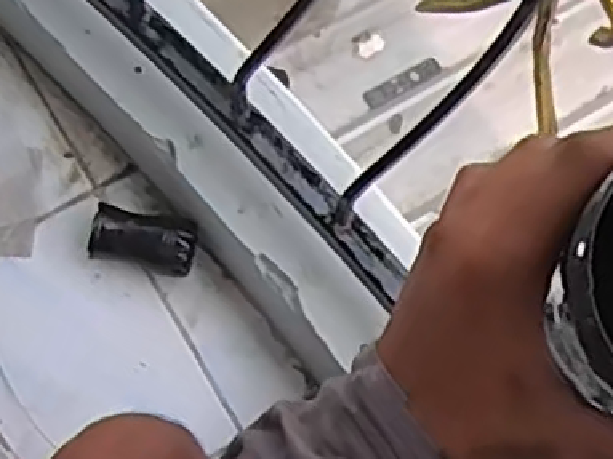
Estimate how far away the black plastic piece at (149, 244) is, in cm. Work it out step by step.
Edges: (91, 225), (197, 251)
Actual span ≈ 10.9 cm
Span in pixels = √((197 - 91)² + (251 - 225)²) = 109 px
Focal length ≈ 920 px
Depth = focal length × actual span / span in pixels = 920 × 10.9 / 109 = 92.0 cm
